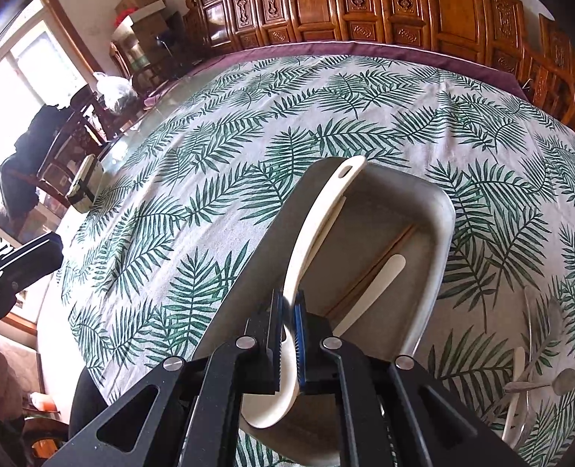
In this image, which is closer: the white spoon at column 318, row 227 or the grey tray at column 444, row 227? I'd say the white spoon.
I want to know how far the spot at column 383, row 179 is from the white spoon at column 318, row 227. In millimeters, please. About 100 millimeters.
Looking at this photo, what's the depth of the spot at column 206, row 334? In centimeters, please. Maybe 13.7 centimeters.
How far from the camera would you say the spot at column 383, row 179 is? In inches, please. Depth: 6.9 inches.
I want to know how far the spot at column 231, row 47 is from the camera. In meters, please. About 1.135 meters from the camera.
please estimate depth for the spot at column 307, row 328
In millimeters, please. It's roughly 89 millimeters from the lens.
